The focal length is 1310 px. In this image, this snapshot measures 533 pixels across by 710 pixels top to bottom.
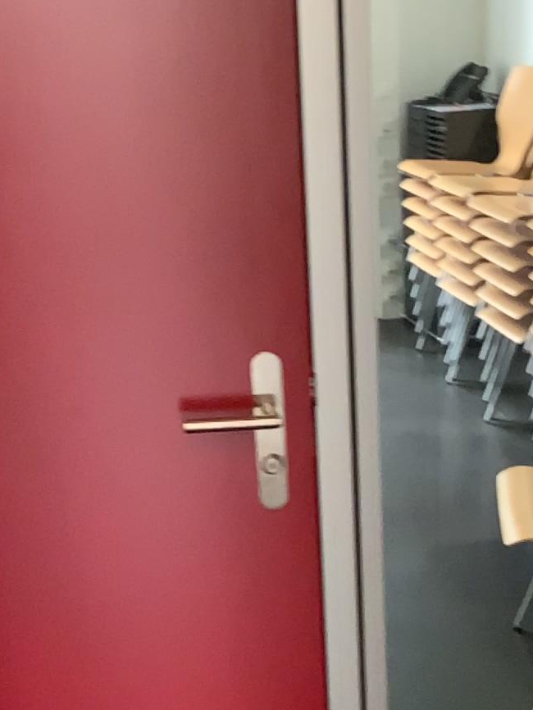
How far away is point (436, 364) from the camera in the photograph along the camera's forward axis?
362cm

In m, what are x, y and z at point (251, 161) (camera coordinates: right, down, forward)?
(-0.02, -0.25, 1.72)

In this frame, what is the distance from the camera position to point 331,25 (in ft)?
5.47

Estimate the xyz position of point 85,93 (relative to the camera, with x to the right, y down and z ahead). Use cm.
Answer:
(-22, -32, 165)

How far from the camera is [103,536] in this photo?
182 centimetres

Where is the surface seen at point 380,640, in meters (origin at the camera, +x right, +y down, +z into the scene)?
(0.29, 0.72, 3.28)

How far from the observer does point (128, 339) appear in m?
1.74

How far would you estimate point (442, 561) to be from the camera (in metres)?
3.64

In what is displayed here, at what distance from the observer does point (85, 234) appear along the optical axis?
170cm

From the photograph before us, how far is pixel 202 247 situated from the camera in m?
1.74

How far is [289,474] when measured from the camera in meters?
1.83

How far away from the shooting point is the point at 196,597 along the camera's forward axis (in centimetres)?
186
